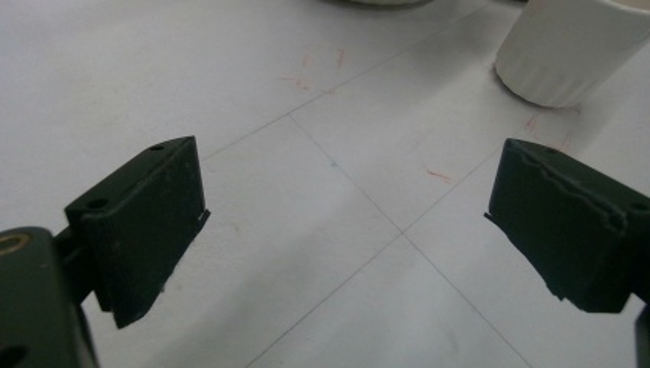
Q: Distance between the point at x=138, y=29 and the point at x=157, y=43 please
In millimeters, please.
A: 19 mm
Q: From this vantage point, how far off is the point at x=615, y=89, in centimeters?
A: 23.1 cm
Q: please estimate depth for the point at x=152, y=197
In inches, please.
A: 2.8 in
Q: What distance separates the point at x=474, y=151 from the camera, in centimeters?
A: 19.2 cm
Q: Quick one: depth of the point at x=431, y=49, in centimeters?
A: 23.4 cm
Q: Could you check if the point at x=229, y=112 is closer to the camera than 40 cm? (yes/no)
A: yes
